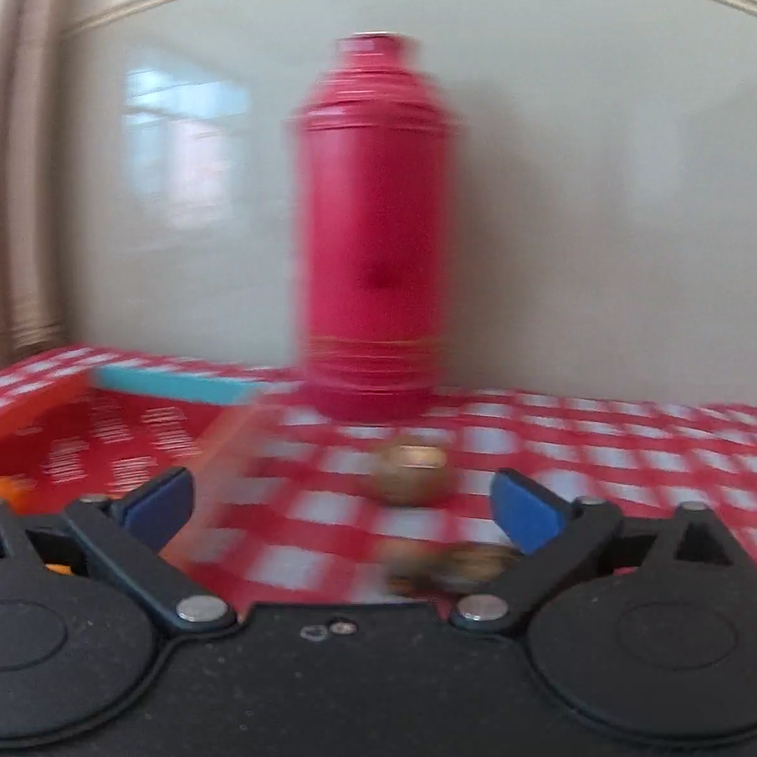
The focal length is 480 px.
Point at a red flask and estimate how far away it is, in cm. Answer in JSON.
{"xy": [375, 128], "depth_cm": 34.8}
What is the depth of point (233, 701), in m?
0.040
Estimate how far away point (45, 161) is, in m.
0.587
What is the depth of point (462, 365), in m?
0.543
